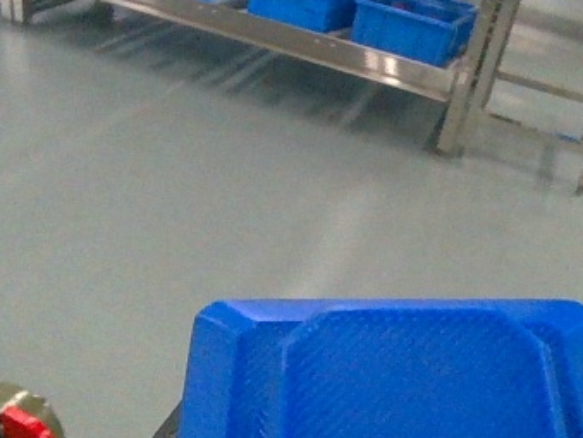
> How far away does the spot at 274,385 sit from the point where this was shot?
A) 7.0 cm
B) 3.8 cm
A
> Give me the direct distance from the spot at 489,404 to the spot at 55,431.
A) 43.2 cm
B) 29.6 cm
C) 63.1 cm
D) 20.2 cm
A
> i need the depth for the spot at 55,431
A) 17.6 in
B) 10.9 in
A
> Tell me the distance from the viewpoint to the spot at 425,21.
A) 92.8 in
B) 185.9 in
A
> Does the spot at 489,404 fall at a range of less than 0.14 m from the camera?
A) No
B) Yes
B
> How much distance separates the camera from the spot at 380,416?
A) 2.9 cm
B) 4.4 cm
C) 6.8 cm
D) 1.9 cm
C
